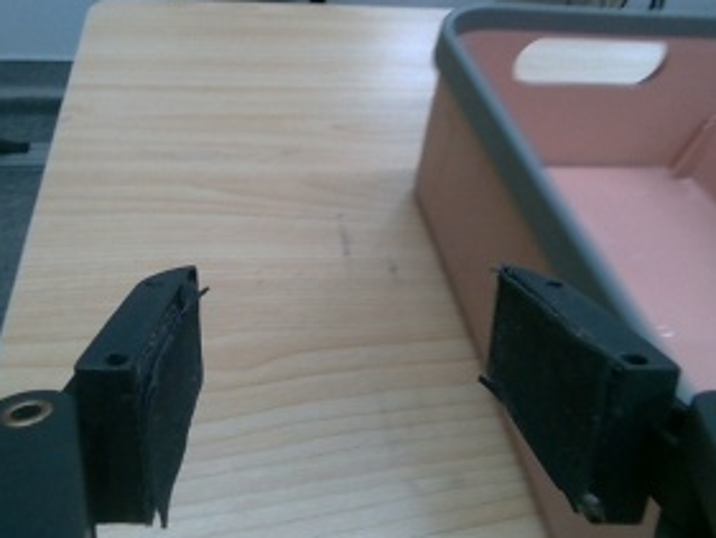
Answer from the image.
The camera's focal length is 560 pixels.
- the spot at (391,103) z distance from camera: 374 millimetres
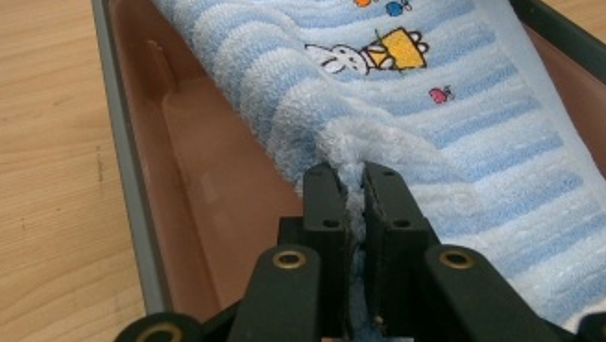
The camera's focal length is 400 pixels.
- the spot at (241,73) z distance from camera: 134 millimetres
